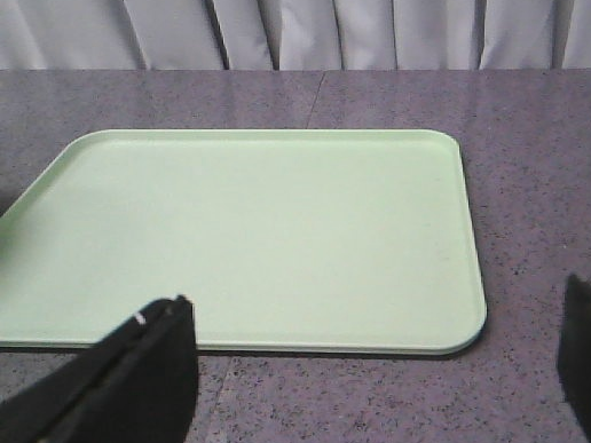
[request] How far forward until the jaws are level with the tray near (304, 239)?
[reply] 11.7 inches.
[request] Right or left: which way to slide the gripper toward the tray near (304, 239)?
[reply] Left.
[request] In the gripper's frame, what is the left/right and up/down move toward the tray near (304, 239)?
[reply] 2.0 inches to the left and 5.0 inches down.
